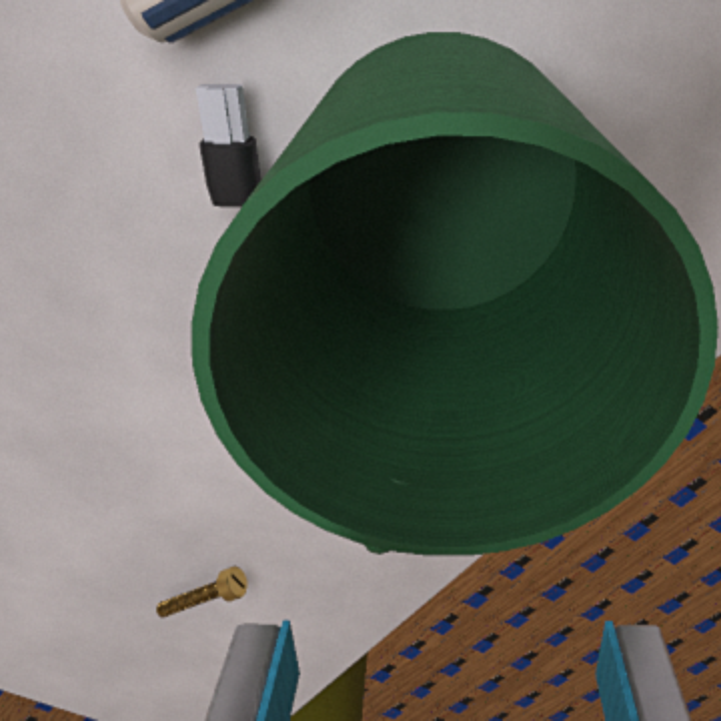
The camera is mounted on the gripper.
For alignment with the bolt near column 225, row 585, the direction of travel is left.
The mug near column 453, row 311 is at a depth of 22cm.
The fingertips would draw even with the plug near column 227, row 145 after a forward move of 13cm.
Projected onto the approach axis, the distance from the fingertips to the bolt near column 225, row 585 comes to 14cm.
The gap between the jaw tips and the point at column 561, row 51 is about 16cm.
For alignment with the plug near column 227, row 145, the direction of travel is left.
Distance from the fingertips to the point at column 103, row 459: 22cm.
